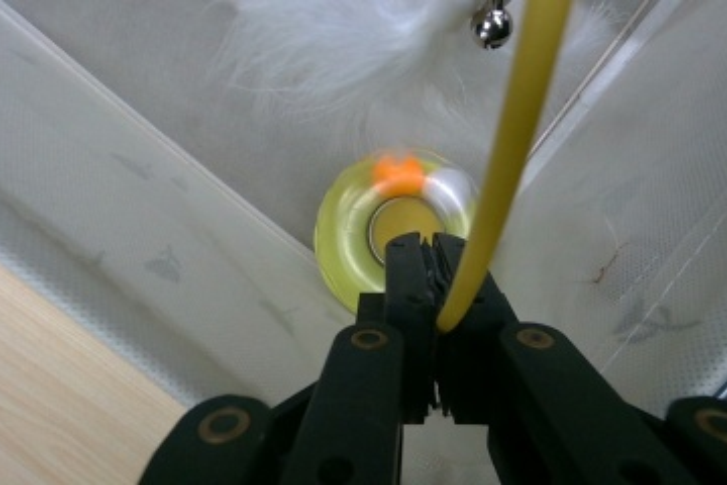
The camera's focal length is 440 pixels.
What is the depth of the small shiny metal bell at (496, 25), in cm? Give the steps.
Physical span: about 2.3 cm
Edges: (471, 25), (511, 25)
Span in pixels = 511 - 471 = 40 px
Depth = focal length * physical span / span in pixels = 440 * 2.3 / 40 = 25.3 cm
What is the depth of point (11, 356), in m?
0.29
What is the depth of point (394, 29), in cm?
25.9
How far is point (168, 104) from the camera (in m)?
0.26
